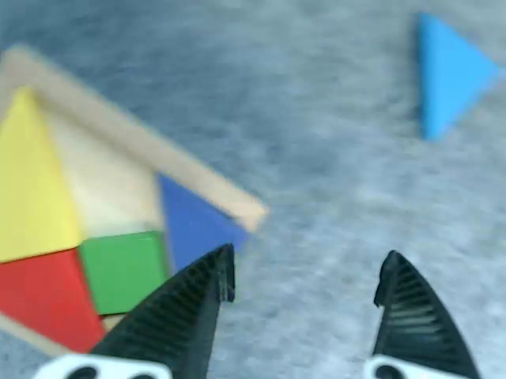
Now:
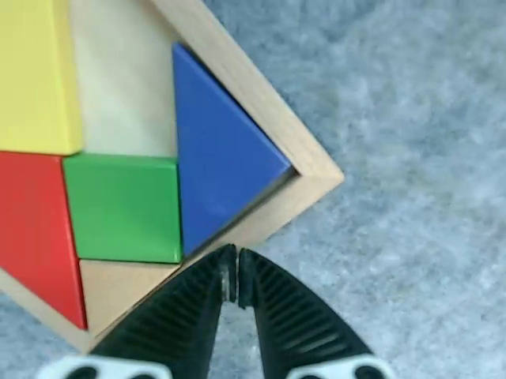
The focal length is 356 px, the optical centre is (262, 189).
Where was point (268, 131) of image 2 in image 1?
[201, 194]
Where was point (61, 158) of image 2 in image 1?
[71, 250]
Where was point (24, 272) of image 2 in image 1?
[67, 338]
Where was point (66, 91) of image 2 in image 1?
[64, 205]
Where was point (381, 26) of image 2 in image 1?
[256, 104]
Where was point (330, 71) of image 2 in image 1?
[233, 141]
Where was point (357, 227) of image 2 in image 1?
[296, 243]
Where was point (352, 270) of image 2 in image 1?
[304, 277]
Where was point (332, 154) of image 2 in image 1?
[256, 196]
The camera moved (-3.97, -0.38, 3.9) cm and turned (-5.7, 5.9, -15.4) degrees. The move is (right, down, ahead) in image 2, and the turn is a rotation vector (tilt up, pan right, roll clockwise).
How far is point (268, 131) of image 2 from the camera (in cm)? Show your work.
Match in image 1: (201, 194)
Lens distortion: small
Without the rotation = (201, 194) rotated by (5.7, -5.9, 15.4) degrees = (168, 137)
Shift in x = 168 - 268 = -100 px
Pixels from centre = 168 - 262 = -94 px
Depth = (focal length · move right - pixels from centre · move ahead) / shift = (356 · (-3.97) - (-94) · 3.9) / (-100) = (-1413.32 - (-366.6)) / (-100) = -1046.72 / (-100) = 10.5 cm
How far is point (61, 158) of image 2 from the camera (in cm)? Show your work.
Match in image 1: (71, 250)
Lens distortion: small
Without the rotation = (71, 250) rotated by (5.7, -5.9, 15.4) degrees = (17, 156)
Shift in x = 17 - 61 = -44 px
Pixels from centre = 17 - 262 = -245 px
Depth = (focal length · move right - pixels from centre · move ahead) / shift = (356 · (-3.97) - (-245) · 3.9) / (-44) = (-1413.32 - (-955.5)) / (-44) = -457.82 / (-44) = 10.4 cm
